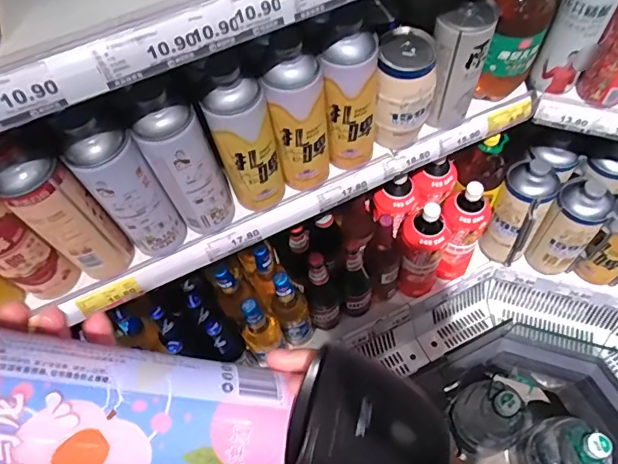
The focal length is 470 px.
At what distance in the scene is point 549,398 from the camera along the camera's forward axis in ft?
4.01

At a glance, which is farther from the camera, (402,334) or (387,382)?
(402,334)

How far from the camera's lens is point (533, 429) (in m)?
1.10

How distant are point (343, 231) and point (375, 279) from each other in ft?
0.40

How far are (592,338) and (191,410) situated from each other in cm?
110.6

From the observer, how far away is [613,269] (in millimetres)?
965

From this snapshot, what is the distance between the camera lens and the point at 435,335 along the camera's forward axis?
1.09m

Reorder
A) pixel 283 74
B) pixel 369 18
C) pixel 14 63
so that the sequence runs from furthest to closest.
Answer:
pixel 369 18 > pixel 283 74 > pixel 14 63

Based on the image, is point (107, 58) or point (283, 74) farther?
point (283, 74)

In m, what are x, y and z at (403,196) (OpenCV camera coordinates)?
(0.186, -0.069, 0.924)

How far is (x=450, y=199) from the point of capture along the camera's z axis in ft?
2.95

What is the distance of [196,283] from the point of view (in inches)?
34.94

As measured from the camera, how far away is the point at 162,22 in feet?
1.43

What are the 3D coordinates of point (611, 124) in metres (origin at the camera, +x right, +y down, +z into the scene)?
(0.510, -0.182, 0.783)

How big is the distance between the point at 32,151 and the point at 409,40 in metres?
0.49

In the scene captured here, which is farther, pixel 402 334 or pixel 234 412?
pixel 402 334

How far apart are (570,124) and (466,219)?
0.788 ft

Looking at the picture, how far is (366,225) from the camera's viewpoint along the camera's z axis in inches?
38.49

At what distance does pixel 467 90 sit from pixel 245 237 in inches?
16.17

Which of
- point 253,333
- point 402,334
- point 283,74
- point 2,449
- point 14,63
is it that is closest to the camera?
point 2,449

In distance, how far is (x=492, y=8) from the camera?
654 millimetres

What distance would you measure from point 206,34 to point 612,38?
0.61m

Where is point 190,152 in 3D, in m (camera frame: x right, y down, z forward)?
(-0.144, -0.096, 0.589)
